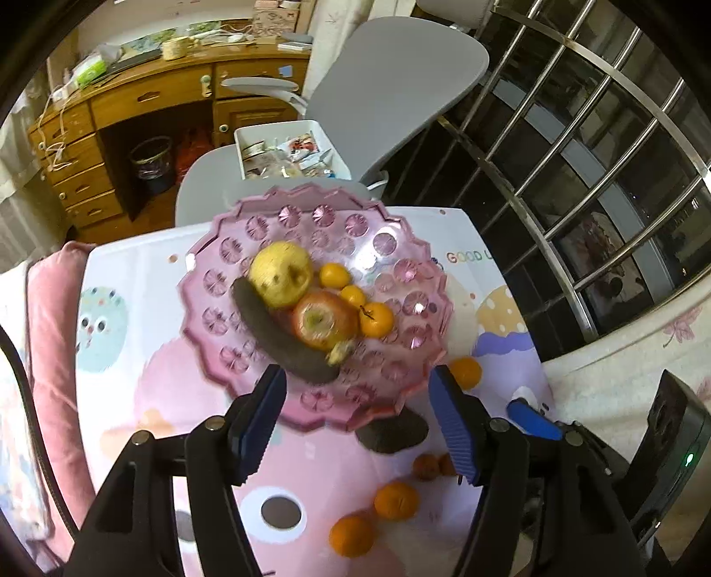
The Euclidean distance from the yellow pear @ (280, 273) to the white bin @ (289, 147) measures 61 cm.
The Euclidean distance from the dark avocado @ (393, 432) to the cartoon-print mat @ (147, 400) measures 26 cm.
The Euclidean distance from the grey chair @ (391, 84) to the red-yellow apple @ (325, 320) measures 50 cm.
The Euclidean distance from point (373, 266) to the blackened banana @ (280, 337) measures 15 cm.
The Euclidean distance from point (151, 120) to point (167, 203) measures 47 cm.
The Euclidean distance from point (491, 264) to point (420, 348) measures 28 cm.
